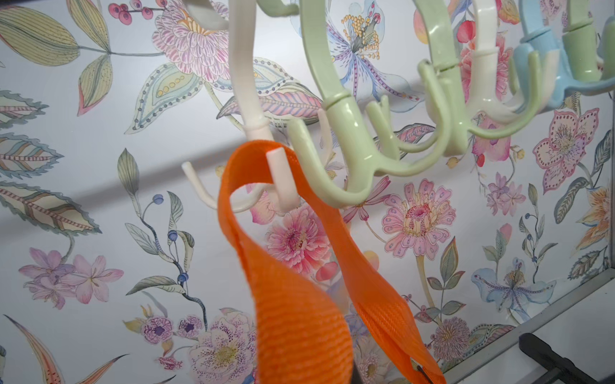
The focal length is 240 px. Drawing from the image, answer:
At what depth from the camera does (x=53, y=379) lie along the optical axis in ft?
1.025

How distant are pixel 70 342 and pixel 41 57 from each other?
309 mm

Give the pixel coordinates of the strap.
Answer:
(297, 317)

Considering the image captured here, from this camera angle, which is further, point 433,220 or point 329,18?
point 433,220

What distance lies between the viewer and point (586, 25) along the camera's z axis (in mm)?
152

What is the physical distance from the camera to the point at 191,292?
0.337 metres

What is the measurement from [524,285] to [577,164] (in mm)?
263

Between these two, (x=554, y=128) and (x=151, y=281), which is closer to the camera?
(x=151, y=281)

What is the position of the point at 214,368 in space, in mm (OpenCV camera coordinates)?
(-135, 242, 361)

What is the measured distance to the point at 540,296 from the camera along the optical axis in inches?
20.27

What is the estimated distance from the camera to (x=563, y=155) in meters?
0.464

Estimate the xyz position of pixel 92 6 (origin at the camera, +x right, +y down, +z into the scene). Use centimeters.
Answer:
(-22.8, -18.5, 26.6)

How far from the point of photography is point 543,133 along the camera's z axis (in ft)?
1.460

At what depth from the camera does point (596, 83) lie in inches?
5.54

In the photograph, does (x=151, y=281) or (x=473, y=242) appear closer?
(x=151, y=281)

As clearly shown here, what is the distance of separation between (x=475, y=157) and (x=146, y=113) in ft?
1.670

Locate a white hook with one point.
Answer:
(280, 182)

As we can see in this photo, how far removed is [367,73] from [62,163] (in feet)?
1.286

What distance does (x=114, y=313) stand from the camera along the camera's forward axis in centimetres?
31.9
